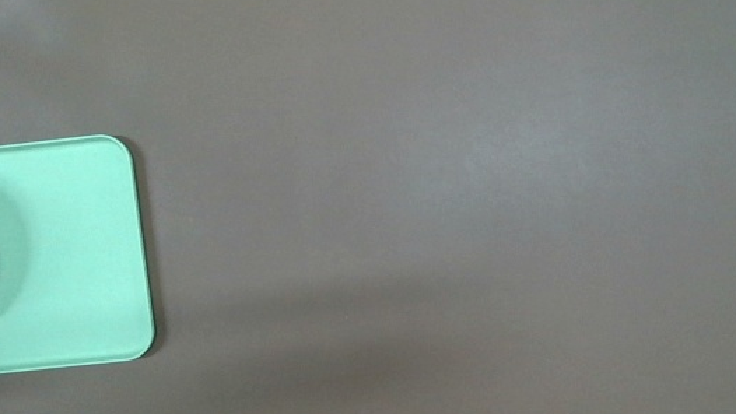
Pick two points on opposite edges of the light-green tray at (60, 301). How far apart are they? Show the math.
Physical span ≈ 26.3 cm
Opposite edges: (41, 143), (65, 365)
Apparent span = √((65 − 41)² + (365 − 143)²) = 223 px
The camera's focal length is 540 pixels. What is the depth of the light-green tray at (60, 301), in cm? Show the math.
Depth = focal length × physical span ÷ apparent span = 540 × 26.3 ÷ 223 = 63.7 cm
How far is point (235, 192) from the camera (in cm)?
63.0
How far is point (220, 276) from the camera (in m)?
0.635
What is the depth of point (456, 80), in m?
0.618
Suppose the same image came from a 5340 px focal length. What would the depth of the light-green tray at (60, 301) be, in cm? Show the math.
Depth = focal length × physical span ÷ apparent span = 5340 × 26.3 ÷ 223 = 629.8 cm
